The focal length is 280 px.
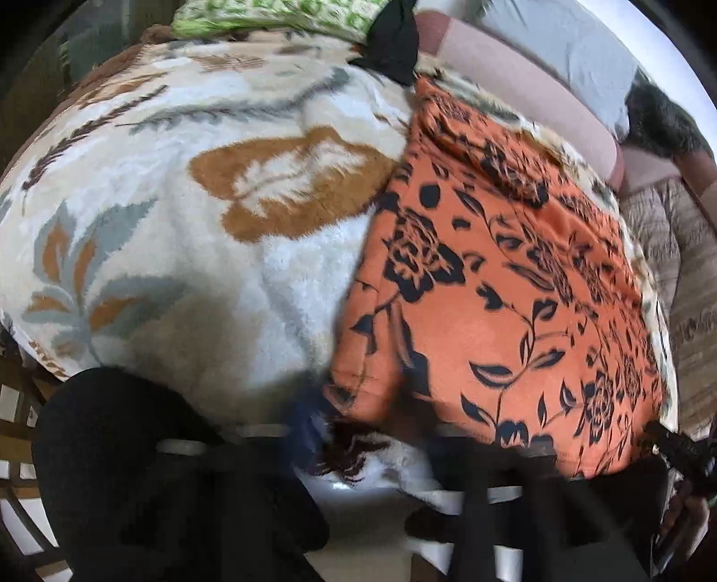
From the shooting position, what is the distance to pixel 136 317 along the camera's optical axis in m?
0.104

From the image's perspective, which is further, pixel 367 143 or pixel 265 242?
pixel 367 143

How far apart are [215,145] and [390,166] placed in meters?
0.137

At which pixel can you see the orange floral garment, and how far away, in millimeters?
[502,287], 165 millimeters

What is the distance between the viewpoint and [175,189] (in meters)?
0.134

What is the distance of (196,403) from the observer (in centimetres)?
10.0

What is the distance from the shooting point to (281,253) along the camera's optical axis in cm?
13.4

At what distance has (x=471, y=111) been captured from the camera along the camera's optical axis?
1.087 feet

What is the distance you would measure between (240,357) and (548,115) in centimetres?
83.9

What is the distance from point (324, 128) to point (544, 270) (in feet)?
0.690

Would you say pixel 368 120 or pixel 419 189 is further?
pixel 368 120

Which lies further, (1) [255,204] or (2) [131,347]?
(1) [255,204]

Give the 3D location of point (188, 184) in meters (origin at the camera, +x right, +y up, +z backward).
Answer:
(-0.105, 0.068, -0.138)

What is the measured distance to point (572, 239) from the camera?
242 mm

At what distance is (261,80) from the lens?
244 millimetres

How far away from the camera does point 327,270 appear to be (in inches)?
5.38

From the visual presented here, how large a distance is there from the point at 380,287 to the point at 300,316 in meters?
0.041

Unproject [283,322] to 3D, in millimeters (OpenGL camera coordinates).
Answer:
(-34, -14, -122)
